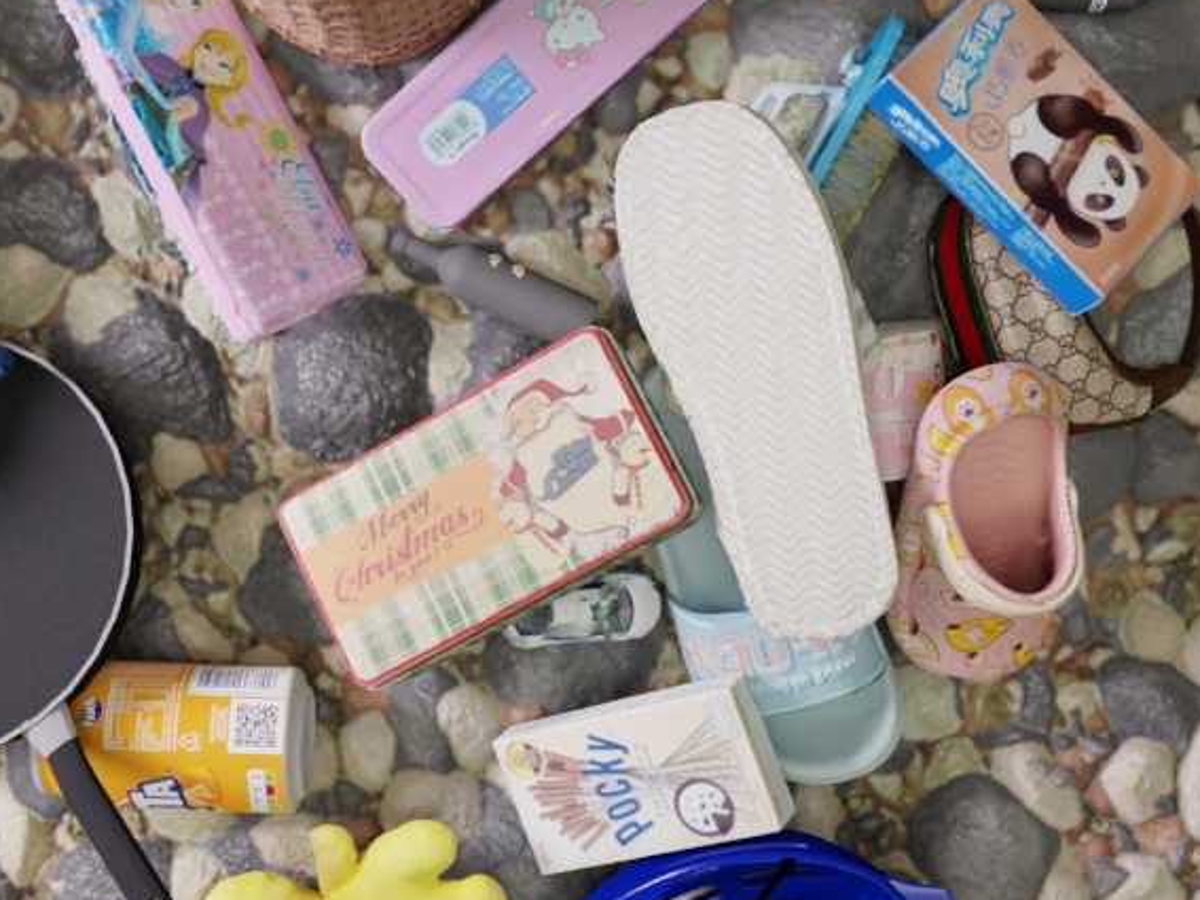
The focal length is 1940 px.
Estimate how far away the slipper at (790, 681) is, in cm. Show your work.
Edge pixels: (641, 390), (898, 703)
Real span across the line of sight ≈ 21.3 cm
Apparent span = √((898 - 641)² + (703 - 390)²) = 405 px
Depth = focal length · real span / apparent span = 1940 · 21.3 / 405 = 102.0 cm
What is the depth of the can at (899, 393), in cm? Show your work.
Edge pixels: (902, 322), (902, 481)
Real span across the line of sight ≈ 8.2 cm
Apparent span = 481 - 322 = 159 px
Depth = focal length · real span / apparent span = 1940 · 8.2 / 159 = 100.1 cm
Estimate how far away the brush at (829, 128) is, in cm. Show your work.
Edge pixels: (757, 113), (903, 19)
Real span across the line of sight ≈ 8.9 cm
Apparent span = √((903 - 757)² + (113 - 19)²) = 174 px
Depth = focal length · real span / apparent span = 1940 · 8.9 / 174 = 99.2 cm
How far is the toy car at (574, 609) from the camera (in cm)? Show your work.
Edge pixels: (506, 628), (662, 613)
Real span across the line of sight ≈ 8.5 cm
Apparent span = √((662 - 506)² + (628 - 613)²) = 157 px
Depth = focal length · real span / apparent span = 1940 · 8.5 / 157 = 105.0 cm
